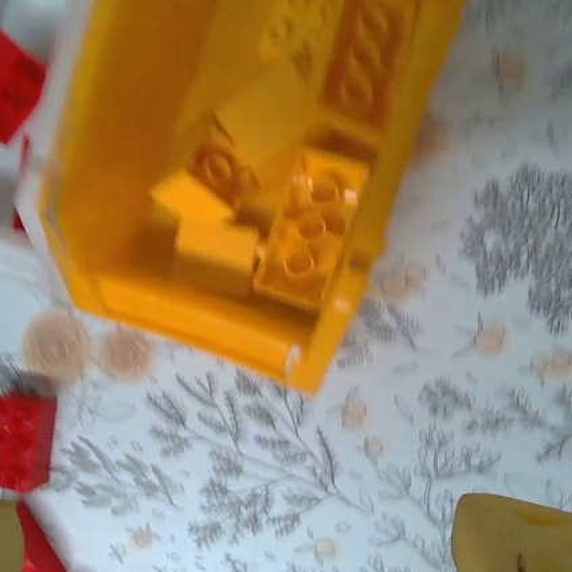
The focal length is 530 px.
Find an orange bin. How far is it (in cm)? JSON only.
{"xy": [188, 308], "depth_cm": 22.0}
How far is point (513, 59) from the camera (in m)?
0.228
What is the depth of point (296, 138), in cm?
21.9
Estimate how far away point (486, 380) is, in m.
0.233
